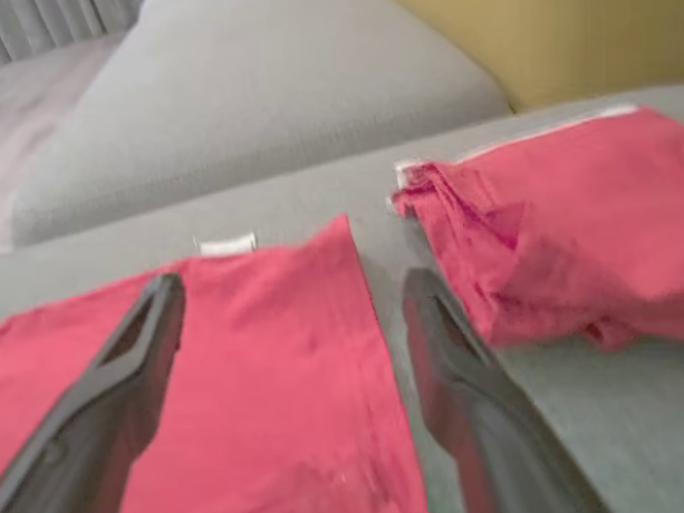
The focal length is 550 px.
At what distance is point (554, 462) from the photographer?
70 millimetres

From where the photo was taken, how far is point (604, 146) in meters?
0.27

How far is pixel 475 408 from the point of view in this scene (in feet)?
0.26

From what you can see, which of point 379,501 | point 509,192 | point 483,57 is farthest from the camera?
point 483,57

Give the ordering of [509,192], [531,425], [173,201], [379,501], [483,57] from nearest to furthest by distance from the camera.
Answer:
[531,425]
[379,501]
[509,192]
[173,201]
[483,57]

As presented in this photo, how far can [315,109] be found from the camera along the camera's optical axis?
21.85 inches

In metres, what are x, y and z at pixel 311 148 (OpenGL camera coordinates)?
(-0.030, 0.107, -0.540)

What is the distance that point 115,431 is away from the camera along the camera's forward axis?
7.3cm

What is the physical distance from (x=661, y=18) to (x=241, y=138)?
15.21 inches

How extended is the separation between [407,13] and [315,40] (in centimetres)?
16.2

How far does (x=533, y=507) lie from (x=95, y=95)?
2.678 feet

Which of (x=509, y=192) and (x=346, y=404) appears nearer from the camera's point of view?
(x=346, y=404)

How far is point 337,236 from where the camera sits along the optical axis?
250mm

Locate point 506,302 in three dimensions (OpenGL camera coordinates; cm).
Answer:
(5.7, -1.6, -20.1)

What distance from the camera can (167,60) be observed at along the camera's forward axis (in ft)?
2.50

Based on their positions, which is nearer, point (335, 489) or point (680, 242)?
point (335, 489)

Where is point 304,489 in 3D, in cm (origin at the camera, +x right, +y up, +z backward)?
(-1.2, -7.3, -17.3)

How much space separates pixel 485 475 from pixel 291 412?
143 mm

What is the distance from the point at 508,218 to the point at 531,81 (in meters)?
0.43

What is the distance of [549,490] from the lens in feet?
0.22

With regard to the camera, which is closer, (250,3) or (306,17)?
(306,17)

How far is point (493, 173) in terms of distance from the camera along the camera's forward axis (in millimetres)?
260
